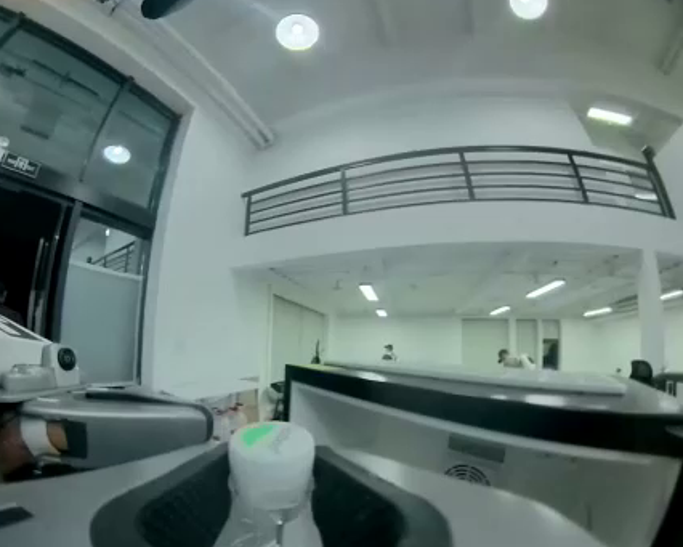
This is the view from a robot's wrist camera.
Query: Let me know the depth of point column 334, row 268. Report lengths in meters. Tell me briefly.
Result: It's roughly 4.24 meters from the lens.
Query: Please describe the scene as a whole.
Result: The scene is a spacious, high-ceilinged interior with white walls, ceiling lights, and an upper level bordered by a dark metal railing. In the foreground, a clear bottle with a white cap bearing a green mark stands by a dark recess in a grey surface, with a long counter with a dark edge behind it. Tall dark-framed glass doors and windows are on the left, and a lit area extends beneath the balcony in the background.
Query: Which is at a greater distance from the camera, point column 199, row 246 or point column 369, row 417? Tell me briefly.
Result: The farther one is point column 199, row 246.
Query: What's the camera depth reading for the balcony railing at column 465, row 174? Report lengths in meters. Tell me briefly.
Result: It's roughly 2.97 meters from the lens.
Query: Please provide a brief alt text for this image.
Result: A white-capped bottle stands in the foreground of a large white interior with a railed balcony above.
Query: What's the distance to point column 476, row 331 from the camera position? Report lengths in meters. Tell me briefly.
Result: Depth: 6.69 meters.
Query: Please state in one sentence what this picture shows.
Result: The picture shows a wide-angle view of a bright, white-walled indoor space with an upper balcony, a long counter, and a white-capped bottle close to the camera.
